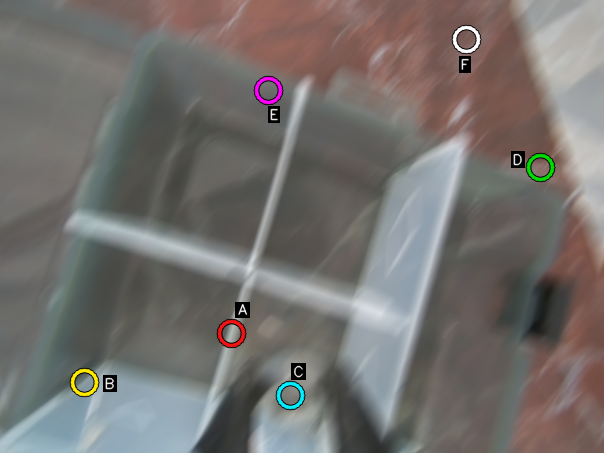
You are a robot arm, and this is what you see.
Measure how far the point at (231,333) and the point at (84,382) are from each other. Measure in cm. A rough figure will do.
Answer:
Estimated: 7 centimeters.
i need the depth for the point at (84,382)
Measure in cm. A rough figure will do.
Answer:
Estimated at 12 centimeters.
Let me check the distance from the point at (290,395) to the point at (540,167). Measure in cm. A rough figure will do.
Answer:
It's about 21 centimeters.
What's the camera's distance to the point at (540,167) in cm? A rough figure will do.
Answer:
Roughly 18 centimeters.
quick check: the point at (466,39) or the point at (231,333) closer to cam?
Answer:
The nearer one is the point at (231,333).
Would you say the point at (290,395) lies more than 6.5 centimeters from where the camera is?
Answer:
yes
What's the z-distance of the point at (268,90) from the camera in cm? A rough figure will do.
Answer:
It's roughly 11 centimeters from the lens.
